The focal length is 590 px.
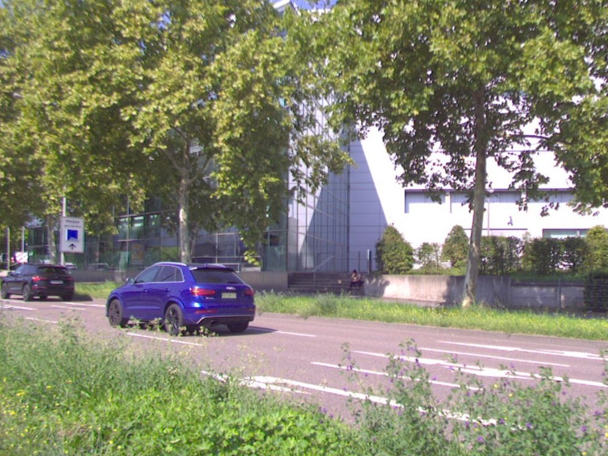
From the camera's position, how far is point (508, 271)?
26.3 metres

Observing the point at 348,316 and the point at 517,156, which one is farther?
the point at 348,316

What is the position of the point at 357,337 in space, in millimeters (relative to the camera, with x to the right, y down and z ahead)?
(1226, 2421, 13355)

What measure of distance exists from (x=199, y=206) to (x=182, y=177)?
195 inches

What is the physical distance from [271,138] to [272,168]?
3597 millimetres

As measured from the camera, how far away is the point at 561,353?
1055 cm

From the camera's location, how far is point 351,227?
59184 millimetres

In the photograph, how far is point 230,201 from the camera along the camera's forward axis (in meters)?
25.0

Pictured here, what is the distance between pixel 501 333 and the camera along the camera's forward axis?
1320 centimetres

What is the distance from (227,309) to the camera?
12.6 m

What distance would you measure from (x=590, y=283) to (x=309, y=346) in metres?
15.5

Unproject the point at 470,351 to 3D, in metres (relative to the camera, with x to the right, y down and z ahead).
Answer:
(3.16, 2.28, 10.90)

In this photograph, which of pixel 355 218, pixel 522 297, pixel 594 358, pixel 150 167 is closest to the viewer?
pixel 594 358

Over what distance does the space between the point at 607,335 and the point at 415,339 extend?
406 cm

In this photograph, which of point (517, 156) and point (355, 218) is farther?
point (355, 218)

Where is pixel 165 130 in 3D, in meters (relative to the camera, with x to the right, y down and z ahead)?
(-4.83, -3.36, 22.14)

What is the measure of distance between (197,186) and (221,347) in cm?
2040

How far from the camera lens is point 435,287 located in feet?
90.5

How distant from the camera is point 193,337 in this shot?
43.3ft

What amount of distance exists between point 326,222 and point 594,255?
25403 millimetres

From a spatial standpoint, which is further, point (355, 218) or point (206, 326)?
point (355, 218)

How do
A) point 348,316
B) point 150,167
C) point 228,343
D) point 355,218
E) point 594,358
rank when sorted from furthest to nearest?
point 355,218 → point 150,167 → point 348,316 → point 228,343 → point 594,358

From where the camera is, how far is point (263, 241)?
83.1ft
